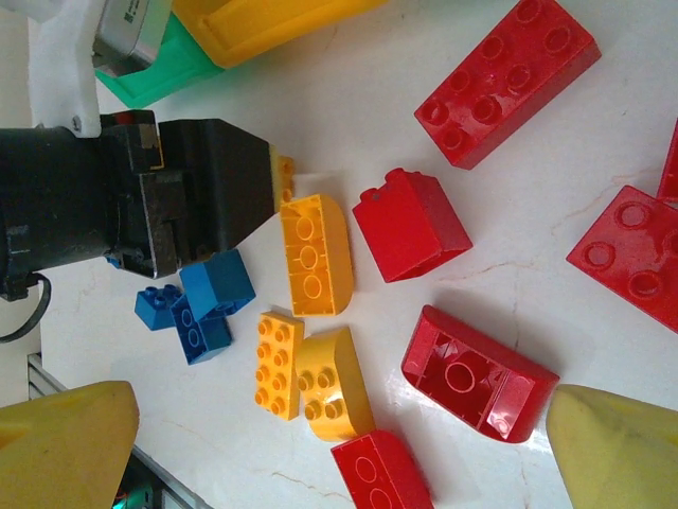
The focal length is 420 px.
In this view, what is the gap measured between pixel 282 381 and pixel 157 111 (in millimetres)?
258

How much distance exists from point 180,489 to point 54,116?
0.339 meters

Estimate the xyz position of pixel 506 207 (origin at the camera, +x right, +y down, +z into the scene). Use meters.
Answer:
(0.073, -0.020, 0.178)

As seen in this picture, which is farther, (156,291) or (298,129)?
(156,291)

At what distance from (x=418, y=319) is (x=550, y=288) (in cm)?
5.7

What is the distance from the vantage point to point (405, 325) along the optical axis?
214 mm

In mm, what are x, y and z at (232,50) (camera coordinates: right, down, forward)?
(-59, -115, 234)

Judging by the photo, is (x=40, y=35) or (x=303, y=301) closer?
(x=40, y=35)

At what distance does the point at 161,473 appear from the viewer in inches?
15.56

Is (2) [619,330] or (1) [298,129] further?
(1) [298,129]

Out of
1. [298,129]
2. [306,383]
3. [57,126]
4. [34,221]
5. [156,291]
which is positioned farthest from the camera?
[156,291]

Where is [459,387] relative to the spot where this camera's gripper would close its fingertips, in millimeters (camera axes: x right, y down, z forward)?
(50, 22, 81)

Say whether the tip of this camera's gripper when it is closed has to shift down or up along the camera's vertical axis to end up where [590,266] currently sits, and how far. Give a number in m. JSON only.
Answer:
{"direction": "up", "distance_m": 0.029}

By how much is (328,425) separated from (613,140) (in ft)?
0.612

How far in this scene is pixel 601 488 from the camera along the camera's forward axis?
77 mm

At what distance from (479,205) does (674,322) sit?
83 mm

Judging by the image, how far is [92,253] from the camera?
17.0 cm

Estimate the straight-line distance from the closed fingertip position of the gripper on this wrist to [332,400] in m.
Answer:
0.137

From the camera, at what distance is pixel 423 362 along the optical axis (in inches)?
7.30

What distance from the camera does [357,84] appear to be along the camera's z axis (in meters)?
0.224

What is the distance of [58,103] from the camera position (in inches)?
6.47

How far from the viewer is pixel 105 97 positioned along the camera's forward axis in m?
0.424

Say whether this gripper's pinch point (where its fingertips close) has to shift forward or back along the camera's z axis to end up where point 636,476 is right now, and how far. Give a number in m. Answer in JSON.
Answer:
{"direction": "back", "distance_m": 0.026}

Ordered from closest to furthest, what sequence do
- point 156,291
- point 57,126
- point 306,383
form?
point 57,126 < point 306,383 < point 156,291

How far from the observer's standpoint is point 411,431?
0.215m

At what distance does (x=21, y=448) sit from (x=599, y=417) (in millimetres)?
99

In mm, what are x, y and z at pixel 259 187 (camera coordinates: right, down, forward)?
(-37, -32, 200)
